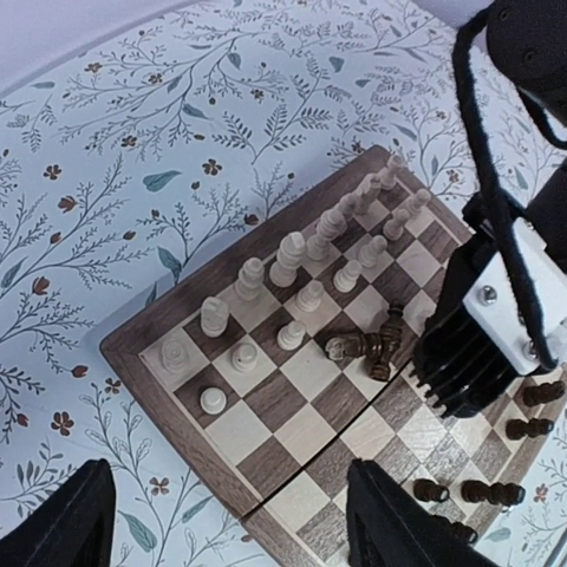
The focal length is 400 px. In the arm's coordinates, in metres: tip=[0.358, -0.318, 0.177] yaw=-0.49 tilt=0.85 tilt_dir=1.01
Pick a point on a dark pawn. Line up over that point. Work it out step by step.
Dark pawn: pixel (517, 428)
Where the gripper would land: (211, 457)
Offset right in the picture ~ 0.224 m
Offset up in the picture ~ -0.001 m
Picture right, in the arm's axes = (cos(yaw), sin(yaw)) = (cos(-0.49), sin(-0.49)) = (0.882, -0.471)
Picture up, in the arm's axes = (-sin(yaw), cos(yaw)) = (0.471, 0.882)
Move = offset right * picture right + offset up * picture up = 0.224 * (0.882, -0.471) + (-0.001) * (0.471, 0.882) = (0.197, -0.106) m
Goal = tip + move = (0.358, -0.318) + (0.197, -0.106) = (0.555, -0.424) m
Distance to move = sqrt(0.197**2 + (-0.106)**2) = 0.224 m
Already lined up (within 0.02 m)? 0.224 >= 0.02, so no
